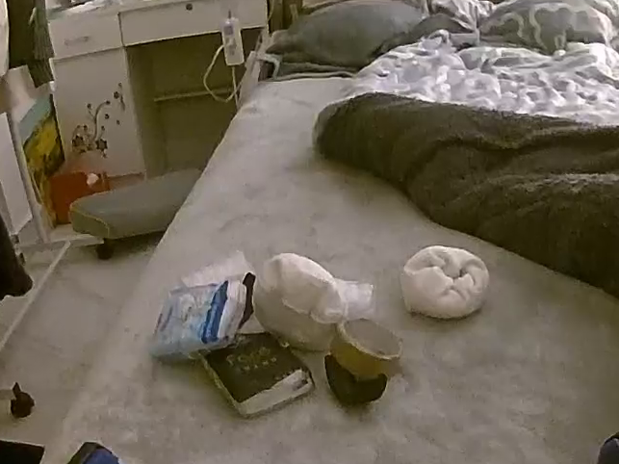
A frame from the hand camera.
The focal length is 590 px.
If the aim is to nudge the blue-white tissue pack located at (196, 316) so it ends up nearer the tape roll located at (363, 358), should the gripper contact the blue-white tissue pack located at (196, 316) on its right or left side from the camera's perspective? Return JSON.
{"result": "left"}

If the tape roll located at (363, 358) is nudged a bit to the left in the camera view, does the horizontal gap between it and the blue-white tissue pack located at (196, 316) shrink? Return JSON.
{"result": "yes"}

If a horizontal line sweeps up the photo from its bottom edge, which would it touch first, the tape roll located at (363, 358) or the rolled white wad located at (444, 279)? Return JSON.
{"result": "the tape roll"}

